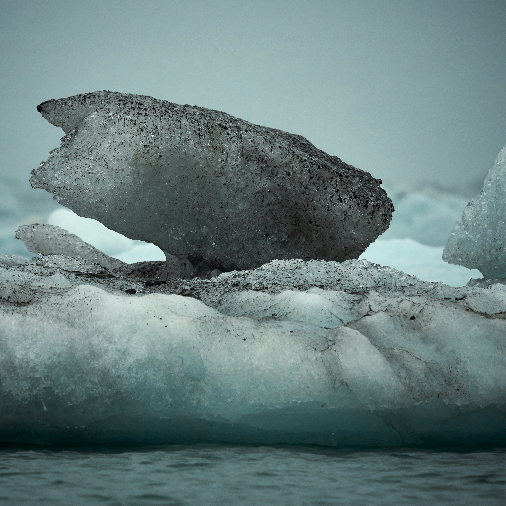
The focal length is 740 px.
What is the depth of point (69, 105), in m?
3.60
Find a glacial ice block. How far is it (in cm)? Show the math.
Position in the image: (207, 182)
Edges: (55, 149), (387, 225)
Size in the image = sqrt((387 - 55)^2 + (225 - 149)^2) = 341 px
Actual size: about 170.4 cm
Depth = focal length * actual size / size in the image = 740 * 170.4 / 341 = 369.8 cm
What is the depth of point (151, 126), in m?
3.51
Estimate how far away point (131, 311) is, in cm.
254.3
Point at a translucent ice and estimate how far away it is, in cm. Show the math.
Position in the image: (62, 244)
Edges: (16, 230), (124, 264)
Size in the image = sqrt((124 - 16)^2 + (264 - 230)^2) = 113 px
Actual size: about 74.4 cm
Depth = focal length * actual size / size in the image = 740 * 74.4 / 113 = 487.2 cm
